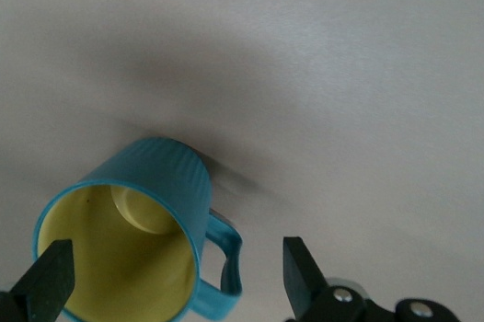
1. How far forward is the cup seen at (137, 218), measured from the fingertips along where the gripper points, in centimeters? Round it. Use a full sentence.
Depth-wise, along the approach, the cup seen at (137, 218) lies in front of the fingers by 9 centimeters.
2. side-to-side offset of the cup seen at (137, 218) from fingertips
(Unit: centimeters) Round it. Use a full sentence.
The left/right gap between the gripper fingers and the cup seen at (137, 218) measures 3 centimeters left.
